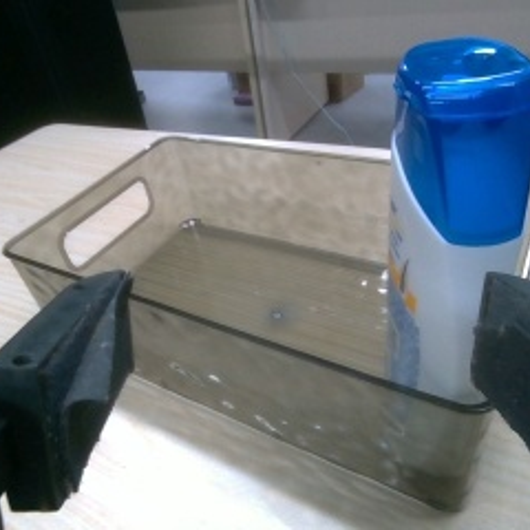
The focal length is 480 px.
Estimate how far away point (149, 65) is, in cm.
196.3
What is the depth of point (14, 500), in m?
0.069
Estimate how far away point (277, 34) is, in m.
1.654
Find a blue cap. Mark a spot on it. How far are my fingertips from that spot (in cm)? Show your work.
Where the fingertips would meet: pixel (295, 292), depth ≈ 11.2 cm
Blue cap: pixel (467, 82), depth ≈ 11.5 cm
Forward = object depth - fingertip depth = 11.5 - 11.2 = 0.3 cm
Right of the fingertips ≈ 4.1 cm
Down from the fingertips ≈ -5.0 cm
Total distance = √(forward² + right² + down²) = √(0.3² + 4.1² + (-5.0)²) = 6.5 cm
